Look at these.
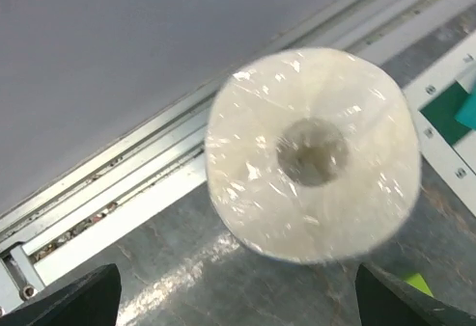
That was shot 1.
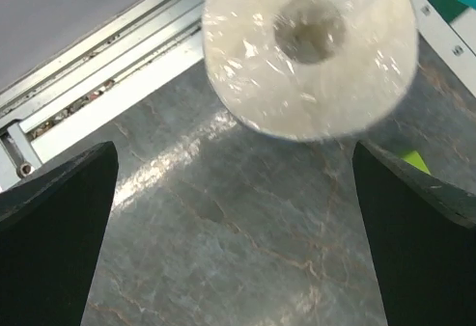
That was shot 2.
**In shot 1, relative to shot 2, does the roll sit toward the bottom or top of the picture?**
bottom

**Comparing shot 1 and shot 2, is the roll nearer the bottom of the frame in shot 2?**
no

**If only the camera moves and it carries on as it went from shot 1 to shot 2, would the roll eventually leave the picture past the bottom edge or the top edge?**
the top edge

